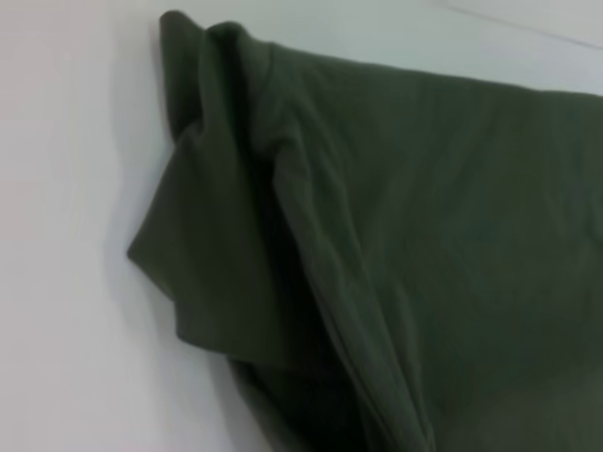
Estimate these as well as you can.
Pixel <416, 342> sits 25.7 cm from the camera.
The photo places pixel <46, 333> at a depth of 18.8 cm.
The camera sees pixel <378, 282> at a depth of 25.8 cm.
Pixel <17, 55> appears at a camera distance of 22.4 cm.
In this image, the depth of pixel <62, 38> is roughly 23.7 cm.
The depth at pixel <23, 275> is 19.3 cm.
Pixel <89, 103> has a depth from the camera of 23.1 cm.
